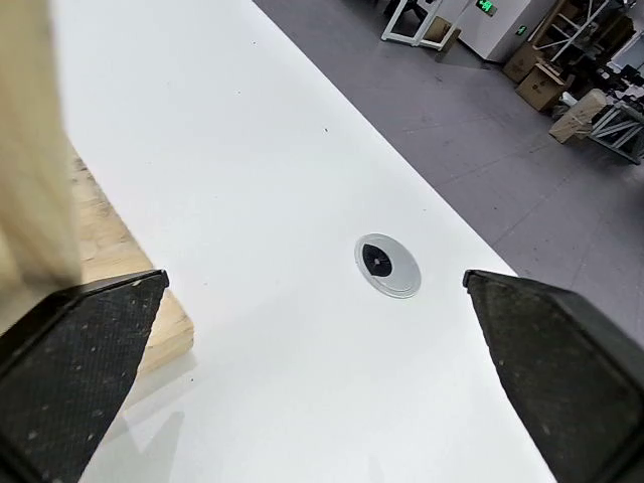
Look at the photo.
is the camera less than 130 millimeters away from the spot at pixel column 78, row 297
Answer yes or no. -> Yes.
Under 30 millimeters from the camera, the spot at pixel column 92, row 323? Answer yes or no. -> No.
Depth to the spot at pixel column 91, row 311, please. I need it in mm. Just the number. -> 71
